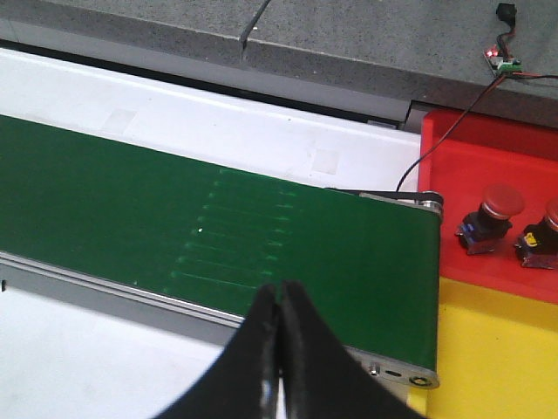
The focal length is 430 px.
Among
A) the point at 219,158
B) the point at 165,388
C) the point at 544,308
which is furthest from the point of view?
the point at 219,158

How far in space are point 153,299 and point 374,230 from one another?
0.20m

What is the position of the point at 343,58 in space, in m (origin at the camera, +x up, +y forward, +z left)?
(0.169, 0.510, -0.074)

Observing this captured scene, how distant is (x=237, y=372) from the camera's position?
2.87 inches

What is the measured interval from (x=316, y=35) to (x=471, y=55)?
0.19m

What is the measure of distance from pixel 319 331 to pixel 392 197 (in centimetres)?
34.4

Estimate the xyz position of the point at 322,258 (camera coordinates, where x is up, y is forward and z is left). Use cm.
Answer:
(-5.0, 36.4, -3.5)

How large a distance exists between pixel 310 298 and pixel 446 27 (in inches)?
16.57

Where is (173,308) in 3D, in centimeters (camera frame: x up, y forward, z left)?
(-8.7, 34.4, 8.7)

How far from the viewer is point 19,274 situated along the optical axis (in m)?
0.41

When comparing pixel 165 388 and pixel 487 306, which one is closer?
pixel 165 388

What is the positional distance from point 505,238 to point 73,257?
0.43 meters

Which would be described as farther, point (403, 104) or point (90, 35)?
point (90, 35)

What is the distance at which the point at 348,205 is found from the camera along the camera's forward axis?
0.40 metres

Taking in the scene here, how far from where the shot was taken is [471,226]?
43.4 cm

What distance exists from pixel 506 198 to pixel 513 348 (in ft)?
0.44

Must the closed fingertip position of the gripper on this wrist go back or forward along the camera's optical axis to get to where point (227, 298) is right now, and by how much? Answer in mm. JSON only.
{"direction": "forward", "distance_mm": 222}

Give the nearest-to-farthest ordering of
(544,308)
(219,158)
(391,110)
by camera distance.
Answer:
(544,308) < (219,158) < (391,110)

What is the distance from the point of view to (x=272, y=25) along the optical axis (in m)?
0.55

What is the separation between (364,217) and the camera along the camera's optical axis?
0.39 meters

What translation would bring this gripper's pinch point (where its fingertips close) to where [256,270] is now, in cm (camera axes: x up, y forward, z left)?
(-2.6, 23.9, 2.2)

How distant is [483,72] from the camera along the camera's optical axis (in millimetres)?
501

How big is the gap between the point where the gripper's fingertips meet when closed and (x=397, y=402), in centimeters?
5.6

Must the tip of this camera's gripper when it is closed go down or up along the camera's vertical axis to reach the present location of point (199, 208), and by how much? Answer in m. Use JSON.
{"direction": "up", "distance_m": 0.025}

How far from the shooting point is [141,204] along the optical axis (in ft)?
1.29

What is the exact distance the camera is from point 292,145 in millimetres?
547

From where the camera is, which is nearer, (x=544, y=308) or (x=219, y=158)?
(x=544, y=308)
